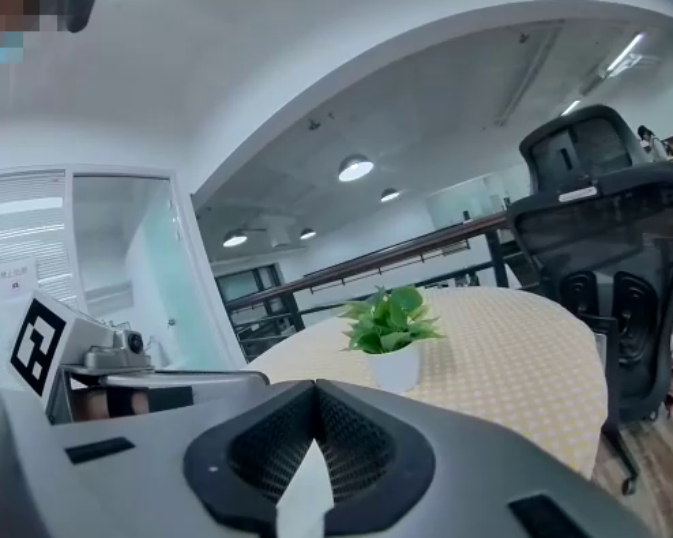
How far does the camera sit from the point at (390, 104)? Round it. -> about 2.8 meters
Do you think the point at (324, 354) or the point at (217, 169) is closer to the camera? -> the point at (324, 354)
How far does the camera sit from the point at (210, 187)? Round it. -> about 1.7 meters
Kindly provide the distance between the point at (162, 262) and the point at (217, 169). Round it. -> about 1.1 meters
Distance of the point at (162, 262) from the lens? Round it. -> about 1.7 meters
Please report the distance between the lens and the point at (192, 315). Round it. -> about 1.7 meters
